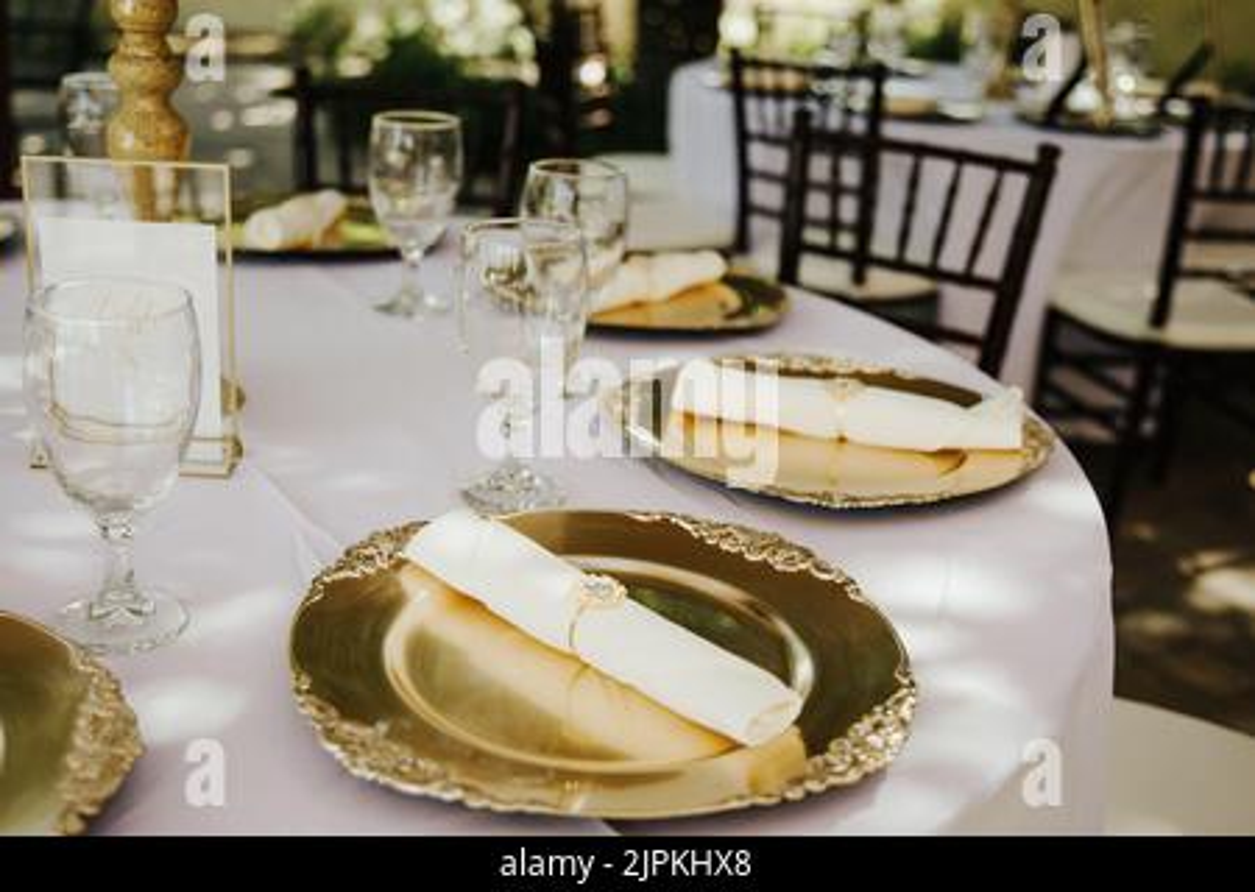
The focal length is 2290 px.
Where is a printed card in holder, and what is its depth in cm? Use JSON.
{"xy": [149, 249], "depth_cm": 139.1}
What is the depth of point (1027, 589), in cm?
129.7
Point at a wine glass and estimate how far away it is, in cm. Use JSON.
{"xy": [115, 430], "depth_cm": 114.6}
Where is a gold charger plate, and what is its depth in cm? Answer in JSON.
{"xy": [575, 717], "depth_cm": 111.1}
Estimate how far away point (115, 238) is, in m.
1.382
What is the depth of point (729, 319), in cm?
179.9
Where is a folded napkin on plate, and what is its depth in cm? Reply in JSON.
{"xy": [603, 628], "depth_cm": 114.2}
